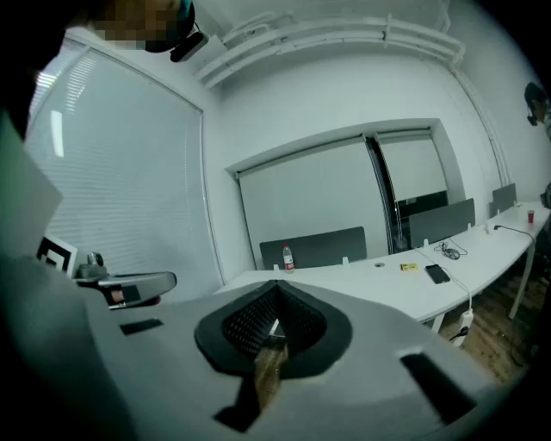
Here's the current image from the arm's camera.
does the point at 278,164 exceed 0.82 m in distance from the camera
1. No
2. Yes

2

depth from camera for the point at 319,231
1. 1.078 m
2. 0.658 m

1

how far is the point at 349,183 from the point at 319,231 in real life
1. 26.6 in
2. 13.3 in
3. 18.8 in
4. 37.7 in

3

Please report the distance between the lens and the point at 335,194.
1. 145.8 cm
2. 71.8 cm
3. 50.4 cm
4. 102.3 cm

4

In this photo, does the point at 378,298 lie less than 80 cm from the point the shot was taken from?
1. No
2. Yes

2

